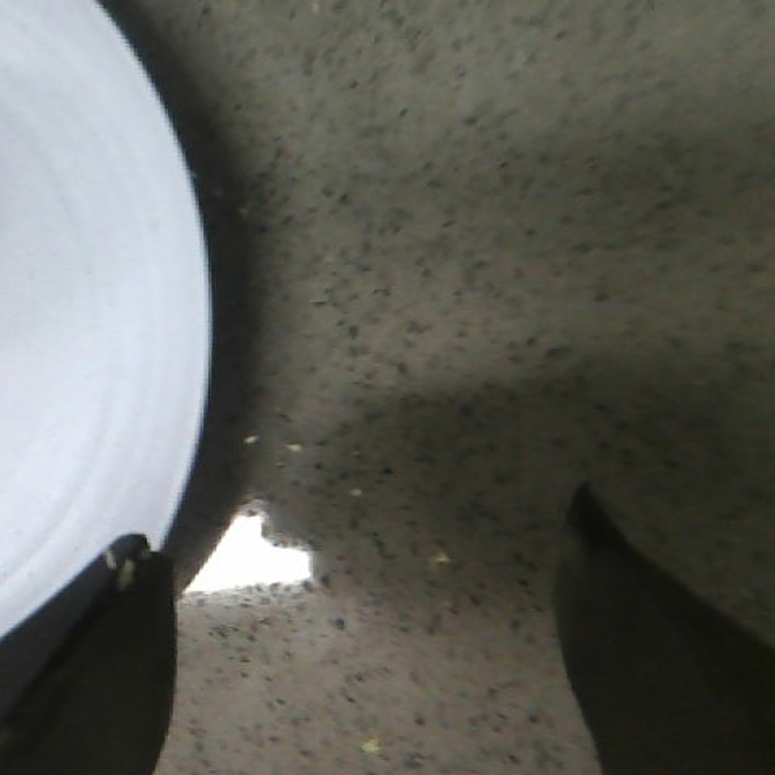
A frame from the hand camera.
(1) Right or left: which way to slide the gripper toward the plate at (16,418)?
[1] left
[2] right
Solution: 1
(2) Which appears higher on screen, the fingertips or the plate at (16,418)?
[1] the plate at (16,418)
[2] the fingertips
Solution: 1
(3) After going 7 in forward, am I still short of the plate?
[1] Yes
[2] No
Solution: 2
